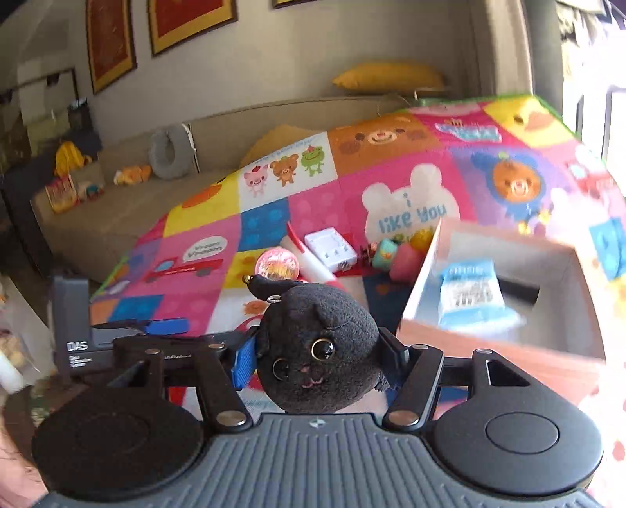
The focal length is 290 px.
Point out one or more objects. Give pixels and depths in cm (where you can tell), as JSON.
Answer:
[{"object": "patchwork cartoon play mat", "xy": [333, 195], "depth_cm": 47.7}, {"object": "open cardboard box", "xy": [505, 352]}, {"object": "white square case", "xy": [331, 248], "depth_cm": 40.7}, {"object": "blue-and-white packet", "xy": [470, 297], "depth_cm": 26.0}]

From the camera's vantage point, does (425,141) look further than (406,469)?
Yes

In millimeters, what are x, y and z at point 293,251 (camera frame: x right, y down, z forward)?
(-32, -15, 392)

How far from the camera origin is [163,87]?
1389 millimetres

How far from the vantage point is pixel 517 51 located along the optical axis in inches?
16.23

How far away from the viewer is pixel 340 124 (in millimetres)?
1019

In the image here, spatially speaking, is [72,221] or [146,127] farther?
[146,127]

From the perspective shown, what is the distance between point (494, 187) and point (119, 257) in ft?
4.08

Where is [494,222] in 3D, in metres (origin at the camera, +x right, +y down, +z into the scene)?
(0.262, -0.060, 0.374)

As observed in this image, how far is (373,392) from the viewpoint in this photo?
240mm

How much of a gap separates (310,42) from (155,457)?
1445 mm

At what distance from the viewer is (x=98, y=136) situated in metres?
1.83

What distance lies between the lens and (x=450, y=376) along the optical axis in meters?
0.09

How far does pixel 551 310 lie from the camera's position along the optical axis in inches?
10.66

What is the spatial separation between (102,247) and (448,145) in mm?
1308

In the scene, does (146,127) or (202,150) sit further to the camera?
(146,127)

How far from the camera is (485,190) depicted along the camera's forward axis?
0.38 m

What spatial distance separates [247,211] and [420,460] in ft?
1.72
